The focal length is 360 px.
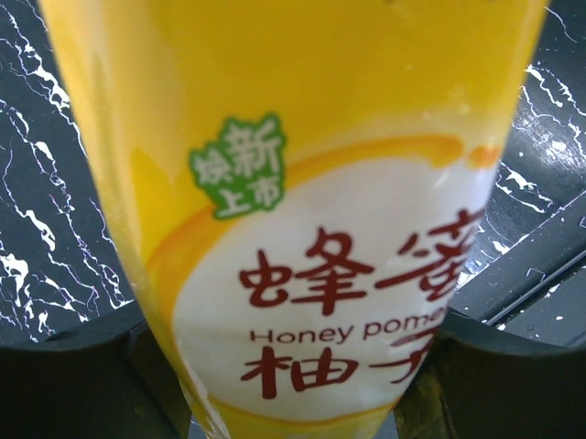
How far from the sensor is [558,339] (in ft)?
0.920

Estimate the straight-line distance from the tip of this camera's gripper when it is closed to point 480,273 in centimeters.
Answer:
21.4

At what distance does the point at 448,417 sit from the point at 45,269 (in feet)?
1.375

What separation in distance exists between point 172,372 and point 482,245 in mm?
274

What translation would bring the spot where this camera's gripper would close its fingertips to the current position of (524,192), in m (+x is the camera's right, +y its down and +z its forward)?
(0.188, -0.044, 0.137)

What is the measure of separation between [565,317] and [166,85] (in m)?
0.341

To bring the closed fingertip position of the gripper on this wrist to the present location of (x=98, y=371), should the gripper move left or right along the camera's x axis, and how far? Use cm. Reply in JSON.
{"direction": "left", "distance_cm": 3.1}

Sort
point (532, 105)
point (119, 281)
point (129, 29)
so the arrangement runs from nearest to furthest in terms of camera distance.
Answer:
point (129, 29) < point (532, 105) < point (119, 281)

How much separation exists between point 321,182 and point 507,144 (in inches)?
11.64

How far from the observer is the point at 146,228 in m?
0.060

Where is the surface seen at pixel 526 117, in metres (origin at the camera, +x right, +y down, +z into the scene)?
(0.188, -0.085, 0.286)

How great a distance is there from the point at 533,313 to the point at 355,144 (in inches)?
12.15

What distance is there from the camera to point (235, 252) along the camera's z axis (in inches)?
2.28

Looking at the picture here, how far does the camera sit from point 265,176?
0.053 meters

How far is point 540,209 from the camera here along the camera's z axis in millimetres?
284

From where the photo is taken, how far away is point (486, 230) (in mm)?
292

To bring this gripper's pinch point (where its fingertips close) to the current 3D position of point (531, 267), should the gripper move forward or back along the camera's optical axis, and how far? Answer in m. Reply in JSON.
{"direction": "forward", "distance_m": 0.138}

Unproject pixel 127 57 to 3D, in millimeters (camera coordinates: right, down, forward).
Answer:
(-23, -23, 49)

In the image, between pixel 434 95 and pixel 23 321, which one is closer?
pixel 434 95

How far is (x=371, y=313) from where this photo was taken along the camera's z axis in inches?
2.53

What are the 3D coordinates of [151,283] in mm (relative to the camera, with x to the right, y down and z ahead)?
(-26, 11, 66)

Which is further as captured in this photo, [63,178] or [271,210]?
[63,178]

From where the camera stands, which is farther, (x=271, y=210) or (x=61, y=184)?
(x=61, y=184)

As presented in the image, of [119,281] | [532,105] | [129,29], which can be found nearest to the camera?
[129,29]

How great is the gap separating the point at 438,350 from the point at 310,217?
4.6 cm

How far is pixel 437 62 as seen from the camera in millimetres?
48

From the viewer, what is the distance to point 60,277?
367mm
